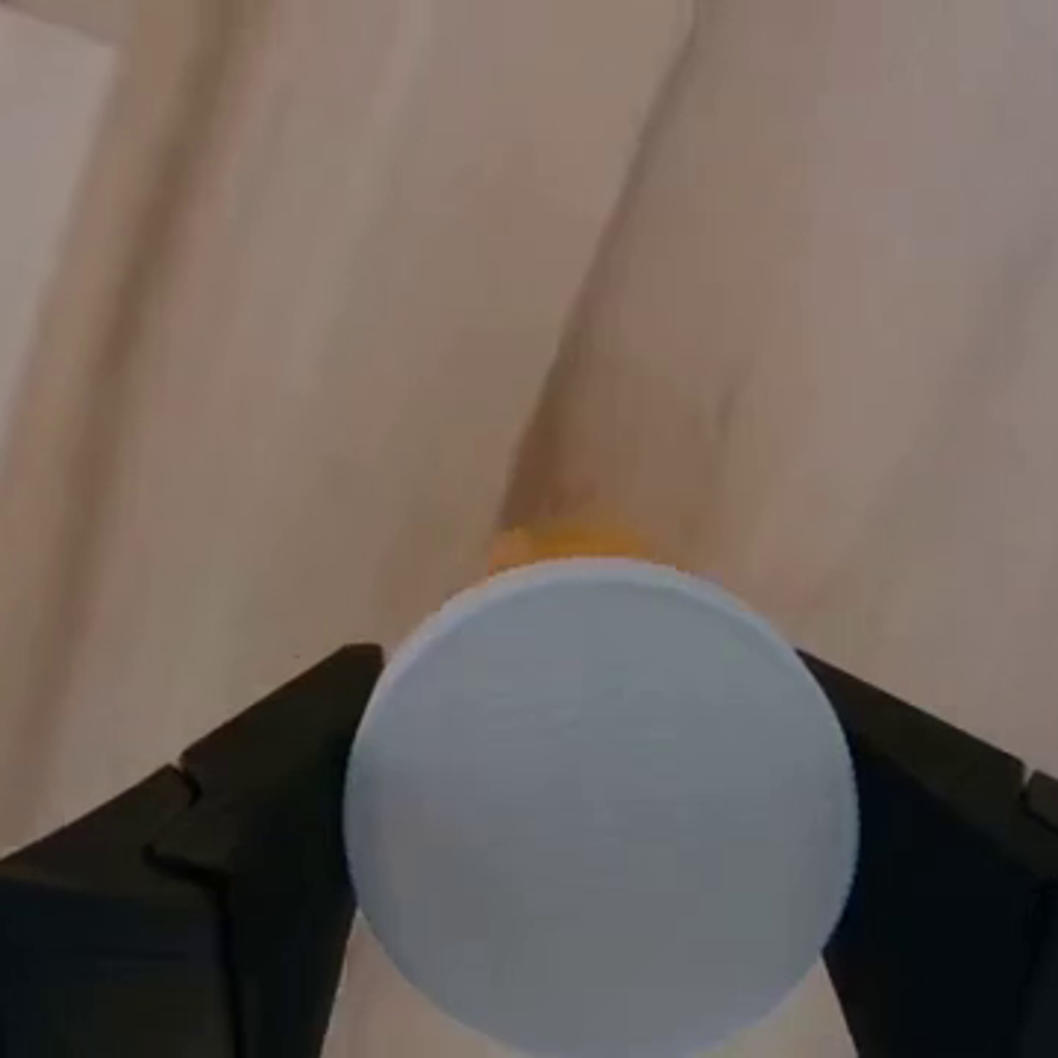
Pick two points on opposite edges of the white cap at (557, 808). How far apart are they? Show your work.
True size ≈ 4.1 cm
Edge pixels: (345, 808), (853, 808)
Size in the image = 853 - 345 = 508 px
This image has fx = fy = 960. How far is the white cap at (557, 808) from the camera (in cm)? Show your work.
Distance from the camera = focal length * true size / size in the image = 960 * 4.1 / 508 = 7.7 cm
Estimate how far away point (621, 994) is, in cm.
7.9
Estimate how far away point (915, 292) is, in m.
0.161
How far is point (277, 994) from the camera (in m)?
0.073
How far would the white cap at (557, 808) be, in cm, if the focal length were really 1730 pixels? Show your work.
Distance from the camera = focal length * true size / size in the image = 1730 * 4.1 / 508 = 14.0 cm
